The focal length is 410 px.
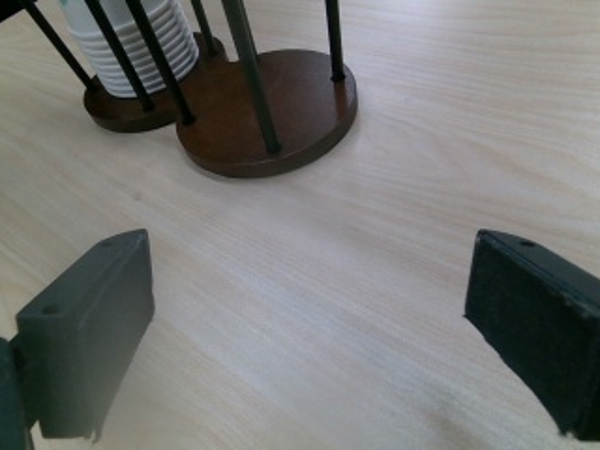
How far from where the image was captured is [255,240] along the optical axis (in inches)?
7.41

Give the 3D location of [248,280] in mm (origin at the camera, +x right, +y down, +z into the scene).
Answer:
(-23, 24, 176)

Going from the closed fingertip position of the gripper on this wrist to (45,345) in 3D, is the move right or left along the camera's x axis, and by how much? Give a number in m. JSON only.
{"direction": "left", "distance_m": 0.041}

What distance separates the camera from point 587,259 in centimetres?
15.6

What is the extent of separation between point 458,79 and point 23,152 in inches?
11.30

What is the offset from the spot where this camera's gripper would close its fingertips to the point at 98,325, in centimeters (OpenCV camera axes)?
(-3.6, 1.1, -4.4)

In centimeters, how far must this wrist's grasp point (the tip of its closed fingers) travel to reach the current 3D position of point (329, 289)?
5.8

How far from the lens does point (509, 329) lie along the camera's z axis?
87 millimetres

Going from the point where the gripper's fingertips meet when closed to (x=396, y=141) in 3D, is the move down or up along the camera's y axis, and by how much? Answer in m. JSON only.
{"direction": "up", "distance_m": 0.049}

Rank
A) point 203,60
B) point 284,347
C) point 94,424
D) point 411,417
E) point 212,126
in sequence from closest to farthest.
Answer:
point 94,424
point 411,417
point 284,347
point 212,126
point 203,60

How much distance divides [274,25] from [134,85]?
0.13 metres

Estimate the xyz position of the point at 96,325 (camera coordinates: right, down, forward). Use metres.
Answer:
(-0.035, 0.017, 0.068)

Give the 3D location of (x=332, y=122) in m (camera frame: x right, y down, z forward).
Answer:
(0.017, -0.053, 0.213)

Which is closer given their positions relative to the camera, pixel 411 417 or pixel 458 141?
pixel 411 417

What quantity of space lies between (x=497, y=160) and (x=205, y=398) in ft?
0.53

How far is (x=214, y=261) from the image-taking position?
0.606ft

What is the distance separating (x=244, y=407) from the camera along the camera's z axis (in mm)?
143

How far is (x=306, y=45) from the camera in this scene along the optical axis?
28.7cm

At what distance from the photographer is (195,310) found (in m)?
0.17

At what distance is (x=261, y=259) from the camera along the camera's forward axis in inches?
7.14

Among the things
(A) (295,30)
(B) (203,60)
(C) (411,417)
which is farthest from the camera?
(A) (295,30)

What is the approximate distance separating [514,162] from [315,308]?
113mm

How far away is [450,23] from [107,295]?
277mm

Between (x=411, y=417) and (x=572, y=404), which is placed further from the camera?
(x=411, y=417)

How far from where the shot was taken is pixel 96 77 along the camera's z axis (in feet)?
0.97

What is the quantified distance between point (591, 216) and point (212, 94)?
20.4cm
